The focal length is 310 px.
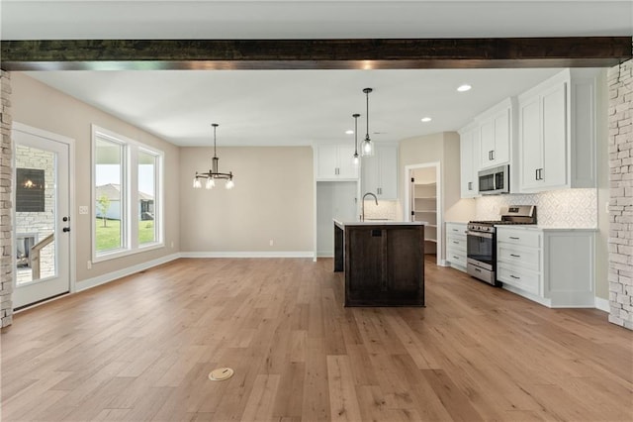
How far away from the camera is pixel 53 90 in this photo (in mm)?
4141

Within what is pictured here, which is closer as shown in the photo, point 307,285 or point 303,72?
point 303,72

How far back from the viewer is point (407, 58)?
294 cm

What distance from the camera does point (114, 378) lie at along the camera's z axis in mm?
2164

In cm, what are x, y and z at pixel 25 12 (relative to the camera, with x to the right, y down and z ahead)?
(-240, -164, 258)

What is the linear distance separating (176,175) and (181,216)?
101cm

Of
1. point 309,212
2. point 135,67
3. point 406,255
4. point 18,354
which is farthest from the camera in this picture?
point 309,212

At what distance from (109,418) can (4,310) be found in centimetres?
245

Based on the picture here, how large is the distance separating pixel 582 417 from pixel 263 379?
1.89 metres

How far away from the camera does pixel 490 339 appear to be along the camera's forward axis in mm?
2799

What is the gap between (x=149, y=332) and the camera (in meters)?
2.99

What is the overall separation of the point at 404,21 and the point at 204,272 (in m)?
5.10

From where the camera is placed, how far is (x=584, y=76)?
3.67 metres

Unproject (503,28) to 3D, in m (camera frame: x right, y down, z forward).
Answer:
(1.67, -1.62, 2.78)

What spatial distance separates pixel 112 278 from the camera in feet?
17.3

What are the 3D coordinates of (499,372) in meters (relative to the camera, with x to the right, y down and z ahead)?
(1.30, 1.15, 2.22)

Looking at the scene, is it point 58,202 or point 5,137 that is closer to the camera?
point 5,137

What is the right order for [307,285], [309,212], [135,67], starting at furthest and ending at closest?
[309,212]
[307,285]
[135,67]

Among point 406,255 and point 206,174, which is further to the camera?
point 206,174

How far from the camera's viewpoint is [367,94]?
4.28 metres

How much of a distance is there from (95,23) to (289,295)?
139 inches

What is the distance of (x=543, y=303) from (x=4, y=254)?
236 inches

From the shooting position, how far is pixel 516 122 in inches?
180
